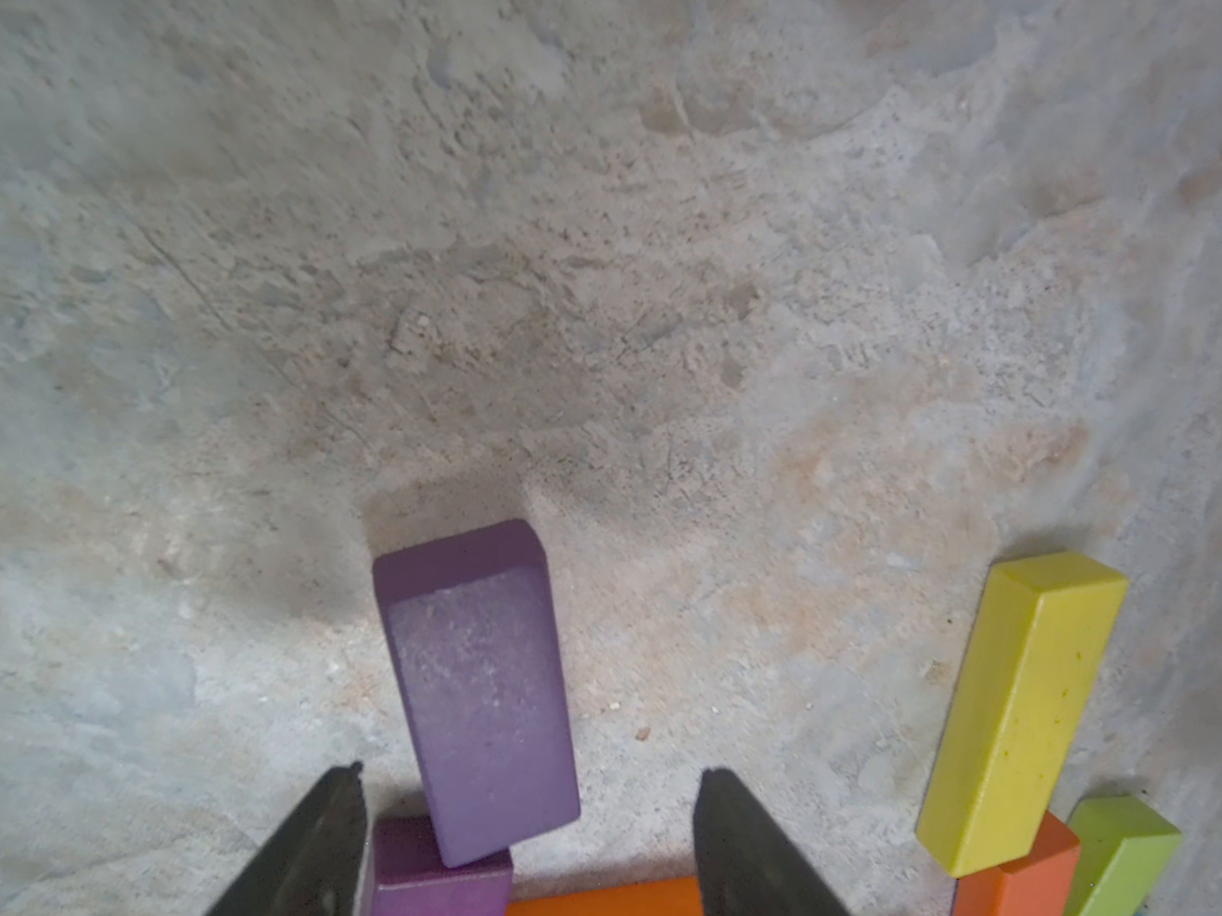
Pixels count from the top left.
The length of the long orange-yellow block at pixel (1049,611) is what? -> 91 mm
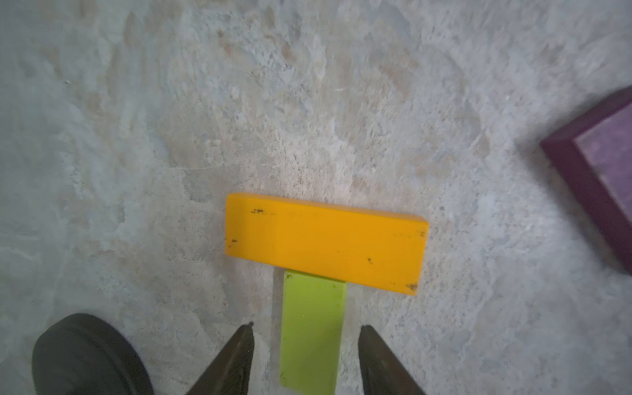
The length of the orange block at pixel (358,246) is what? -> 88 mm
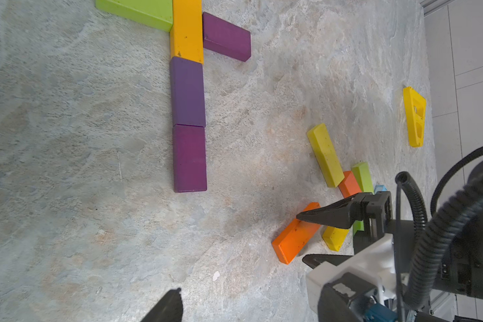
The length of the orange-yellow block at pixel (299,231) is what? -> 56 mm
